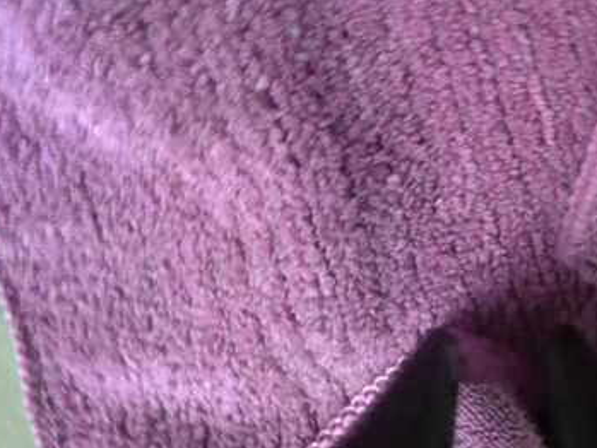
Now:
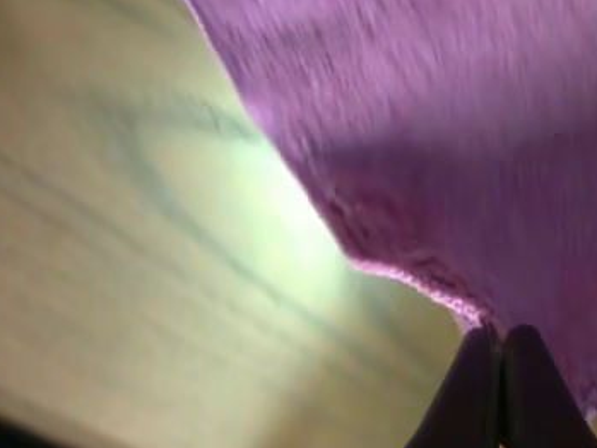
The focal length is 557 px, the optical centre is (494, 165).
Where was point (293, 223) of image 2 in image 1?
out of view
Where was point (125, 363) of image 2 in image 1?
out of view
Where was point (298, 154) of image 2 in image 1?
out of view
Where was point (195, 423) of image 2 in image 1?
out of view
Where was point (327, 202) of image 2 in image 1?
out of view
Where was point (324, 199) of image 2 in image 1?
out of view
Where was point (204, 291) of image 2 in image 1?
out of view
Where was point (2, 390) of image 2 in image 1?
out of view
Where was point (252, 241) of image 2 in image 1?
out of view
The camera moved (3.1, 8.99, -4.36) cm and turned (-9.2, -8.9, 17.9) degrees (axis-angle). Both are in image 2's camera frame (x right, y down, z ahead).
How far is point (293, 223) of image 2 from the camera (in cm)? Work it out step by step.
Same point in image 1: out of view, so can't triangulate
Estimated depth ≈ 19.6 cm
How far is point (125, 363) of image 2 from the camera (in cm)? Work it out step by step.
Same point in image 1: out of view, so can't triangulate
Estimated depth ≈ 22.7 cm
